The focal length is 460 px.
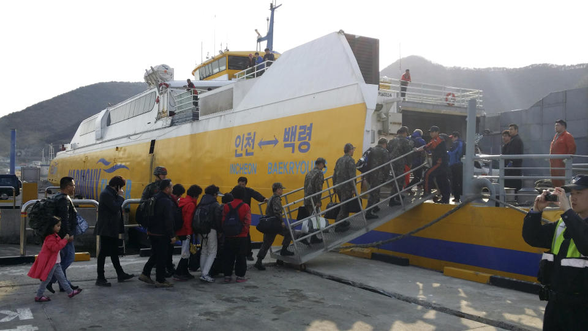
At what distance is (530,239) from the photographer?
3.40 metres

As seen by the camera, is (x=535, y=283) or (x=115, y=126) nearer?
(x=535, y=283)

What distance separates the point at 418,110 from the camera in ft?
36.2

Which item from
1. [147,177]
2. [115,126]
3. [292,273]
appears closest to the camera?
[292,273]

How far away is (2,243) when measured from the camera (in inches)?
503

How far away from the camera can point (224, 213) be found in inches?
264

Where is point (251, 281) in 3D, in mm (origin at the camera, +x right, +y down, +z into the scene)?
(-631, 1722, 6781)

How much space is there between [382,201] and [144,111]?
44.4ft

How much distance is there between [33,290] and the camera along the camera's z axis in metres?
6.09

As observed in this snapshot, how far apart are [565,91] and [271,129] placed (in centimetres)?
1310

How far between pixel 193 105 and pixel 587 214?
1262 centimetres

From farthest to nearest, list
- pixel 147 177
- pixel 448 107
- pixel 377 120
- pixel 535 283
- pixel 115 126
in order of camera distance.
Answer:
pixel 115 126 > pixel 147 177 > pixel 448 107 > pixel 377 120 > pixel 535 283

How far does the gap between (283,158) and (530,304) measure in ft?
19.5

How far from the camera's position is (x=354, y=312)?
17.3 feet

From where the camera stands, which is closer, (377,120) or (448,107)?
(377,120)

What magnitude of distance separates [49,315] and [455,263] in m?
5.86

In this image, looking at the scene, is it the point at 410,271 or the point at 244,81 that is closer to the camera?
the point at 410,271

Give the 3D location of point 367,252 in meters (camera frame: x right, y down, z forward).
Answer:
(1.42, 1.68, 8.80)

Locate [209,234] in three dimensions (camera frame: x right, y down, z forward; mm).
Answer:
(-1248, 1013, 6723)

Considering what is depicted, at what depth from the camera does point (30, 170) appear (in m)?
25.0

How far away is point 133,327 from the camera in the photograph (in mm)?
4590

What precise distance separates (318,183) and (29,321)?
4.54m

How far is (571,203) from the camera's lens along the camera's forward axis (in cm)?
321
